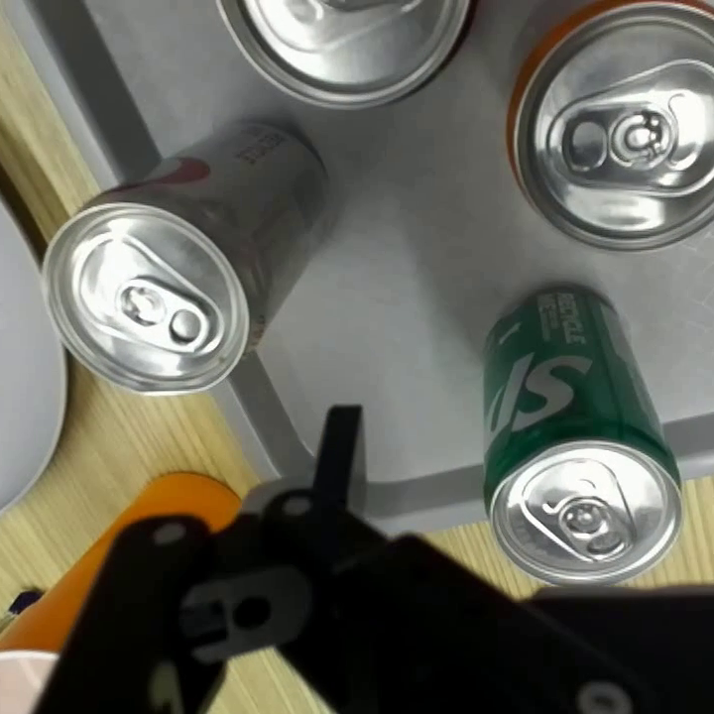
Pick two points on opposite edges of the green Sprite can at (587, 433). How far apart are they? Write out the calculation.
True size ~ 5.2 cm
Opposite edges: (486, 455), (658, 419)
Apparent size = sqrt((658 - 486)**2 + (455 - 419)**2) = 176 px
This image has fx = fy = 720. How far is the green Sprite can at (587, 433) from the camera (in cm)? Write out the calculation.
Depth = focal length * true size / apparent size = 720 * 5.2 / 176 = 21.3 cm
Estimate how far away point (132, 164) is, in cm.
26.9
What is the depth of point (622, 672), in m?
0.072
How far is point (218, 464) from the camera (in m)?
0.347
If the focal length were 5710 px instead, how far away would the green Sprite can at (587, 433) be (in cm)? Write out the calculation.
Depth = focal length * true size / apparent size = 5710 * 5.2 / 176 = 168.7 cm
